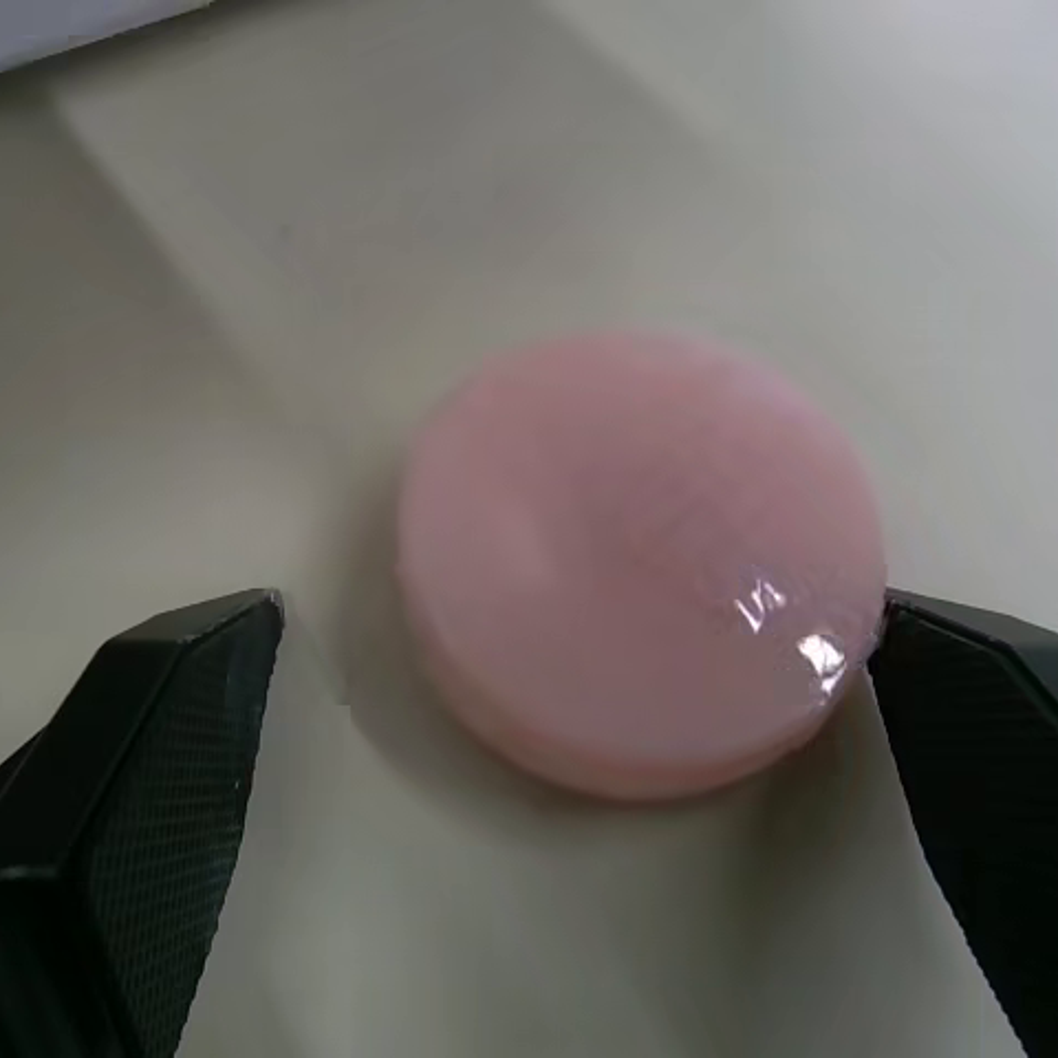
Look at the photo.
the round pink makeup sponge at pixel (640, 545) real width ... 52 millimetres
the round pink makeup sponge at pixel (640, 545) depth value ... 88 millimetres
